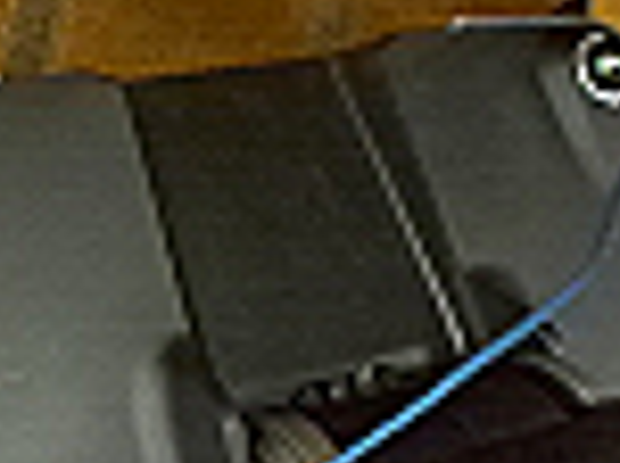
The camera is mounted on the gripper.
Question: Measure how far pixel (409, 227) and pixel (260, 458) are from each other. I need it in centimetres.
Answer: 23 centimetres

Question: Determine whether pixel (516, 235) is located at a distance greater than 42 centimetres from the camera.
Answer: yes

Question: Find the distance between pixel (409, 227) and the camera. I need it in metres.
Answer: 0.54 metres

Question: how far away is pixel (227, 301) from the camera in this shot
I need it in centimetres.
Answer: 49 centimetres

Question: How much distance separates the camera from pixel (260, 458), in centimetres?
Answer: 38 centimetres

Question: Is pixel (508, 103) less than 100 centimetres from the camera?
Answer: yes

